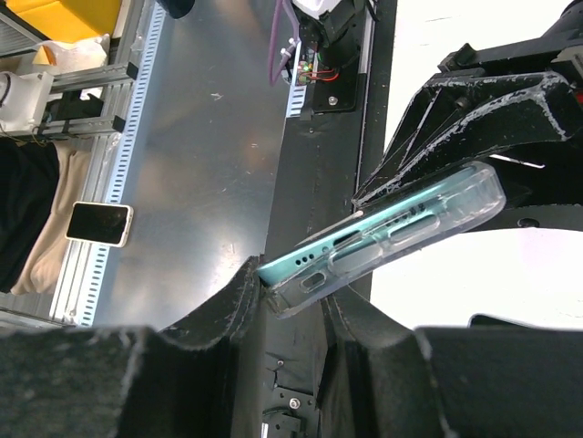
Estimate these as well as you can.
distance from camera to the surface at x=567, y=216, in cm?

Roughly 15.3 centimeters.

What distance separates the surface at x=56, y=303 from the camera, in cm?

Roughly 66.7 centimeters.

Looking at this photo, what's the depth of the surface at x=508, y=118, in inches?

Roughly 5.2 inches.

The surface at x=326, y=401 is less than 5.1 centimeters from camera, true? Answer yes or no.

No.

